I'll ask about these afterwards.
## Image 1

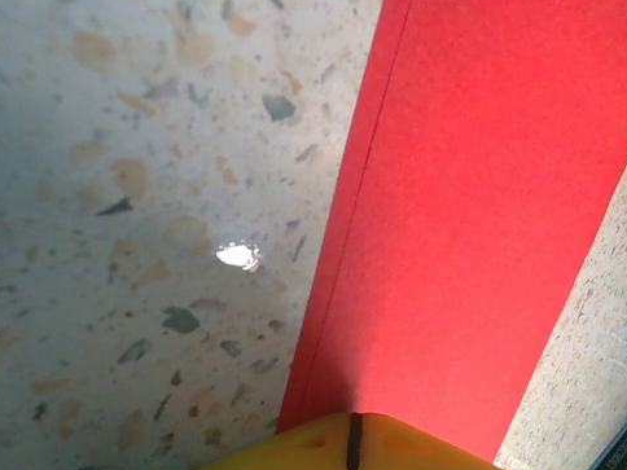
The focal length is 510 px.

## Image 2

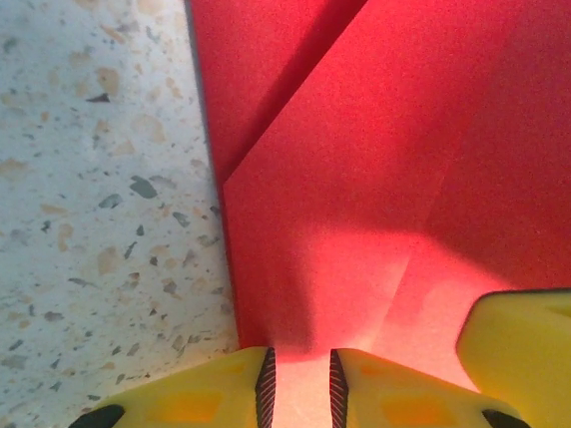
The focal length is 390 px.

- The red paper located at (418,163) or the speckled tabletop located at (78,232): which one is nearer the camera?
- The speckled tabletop
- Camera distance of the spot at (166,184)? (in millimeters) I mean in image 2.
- 72 millimeters
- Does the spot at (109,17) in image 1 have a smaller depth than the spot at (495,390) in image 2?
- Yes
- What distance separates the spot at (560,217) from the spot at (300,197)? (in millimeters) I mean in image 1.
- 82 millimeters
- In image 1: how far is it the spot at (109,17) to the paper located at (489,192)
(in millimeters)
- 70 millimeters
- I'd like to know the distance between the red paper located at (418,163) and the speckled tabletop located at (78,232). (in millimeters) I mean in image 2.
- 71 millimeters
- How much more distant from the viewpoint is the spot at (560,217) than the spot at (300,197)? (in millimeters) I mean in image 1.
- 55 millimeters
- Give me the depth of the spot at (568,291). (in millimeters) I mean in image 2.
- 63 millimeters
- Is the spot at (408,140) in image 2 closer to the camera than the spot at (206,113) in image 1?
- No
